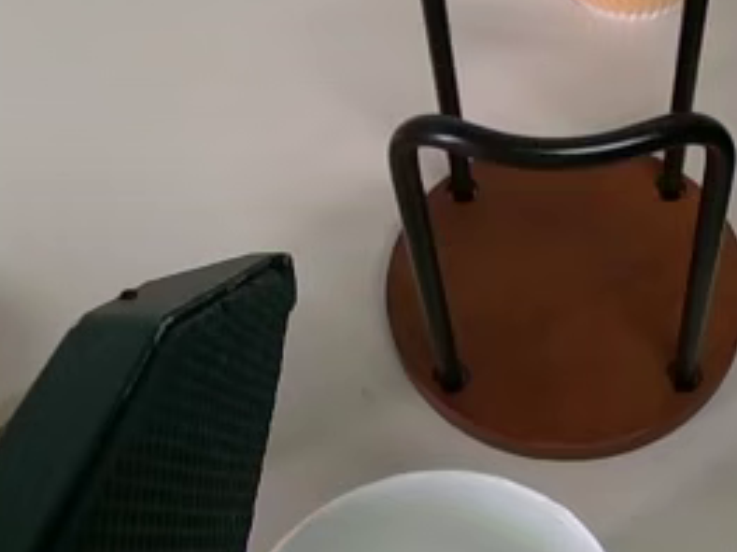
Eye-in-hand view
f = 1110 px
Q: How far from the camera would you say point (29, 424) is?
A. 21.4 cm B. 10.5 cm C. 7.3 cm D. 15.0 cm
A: C.
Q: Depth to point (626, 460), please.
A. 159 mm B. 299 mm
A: B.
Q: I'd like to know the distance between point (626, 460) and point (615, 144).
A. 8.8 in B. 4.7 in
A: B.
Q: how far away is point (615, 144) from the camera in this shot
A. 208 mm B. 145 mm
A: A.
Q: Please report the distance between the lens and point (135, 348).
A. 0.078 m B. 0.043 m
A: A.
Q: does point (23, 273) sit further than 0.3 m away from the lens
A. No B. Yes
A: B.
